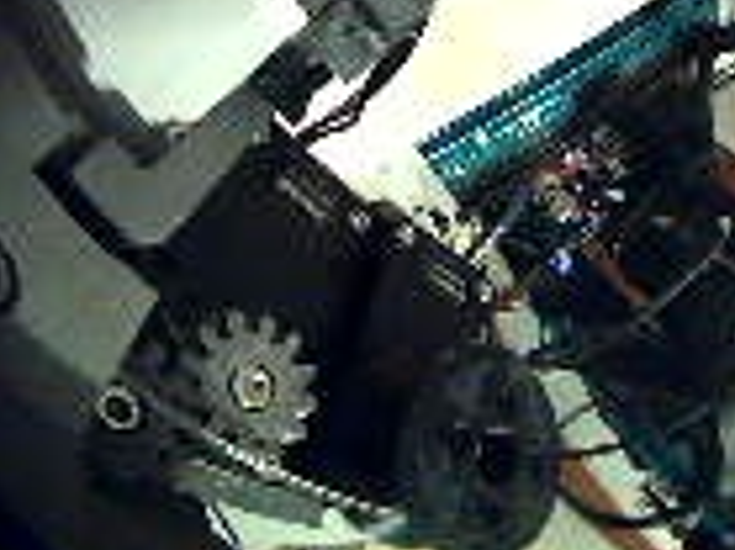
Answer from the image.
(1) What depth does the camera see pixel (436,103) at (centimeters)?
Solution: around 21.6 cm
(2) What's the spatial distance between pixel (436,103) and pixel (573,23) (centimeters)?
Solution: around 9.7 cm
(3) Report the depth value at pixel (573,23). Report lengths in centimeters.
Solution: around 18.4 cm
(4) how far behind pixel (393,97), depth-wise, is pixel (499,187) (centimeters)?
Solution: around 15.3 cm
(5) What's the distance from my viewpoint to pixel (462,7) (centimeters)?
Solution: around 16.7 cm
